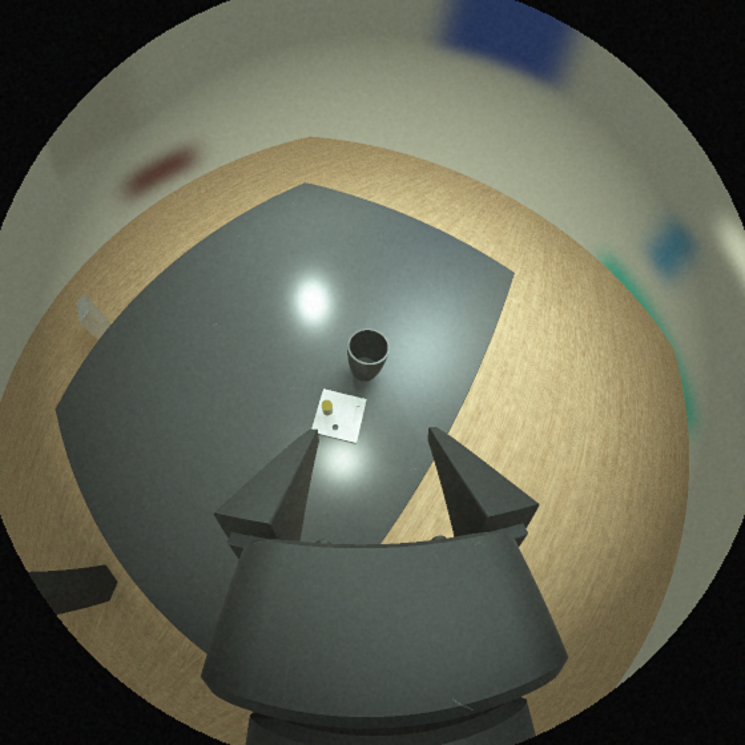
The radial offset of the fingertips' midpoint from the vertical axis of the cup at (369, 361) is 199mm.
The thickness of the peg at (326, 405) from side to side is 20mm.
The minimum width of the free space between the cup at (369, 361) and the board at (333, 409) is 37mm.
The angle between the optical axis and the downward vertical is 26°.
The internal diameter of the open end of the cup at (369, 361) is 68mm.
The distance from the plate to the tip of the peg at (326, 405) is 33mm.
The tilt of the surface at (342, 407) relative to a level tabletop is 0°.
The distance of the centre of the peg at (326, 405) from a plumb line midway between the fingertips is 116mm.
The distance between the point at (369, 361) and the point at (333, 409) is 129mm.
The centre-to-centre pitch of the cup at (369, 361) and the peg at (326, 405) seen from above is 118mm.
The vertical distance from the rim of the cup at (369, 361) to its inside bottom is 88mm.
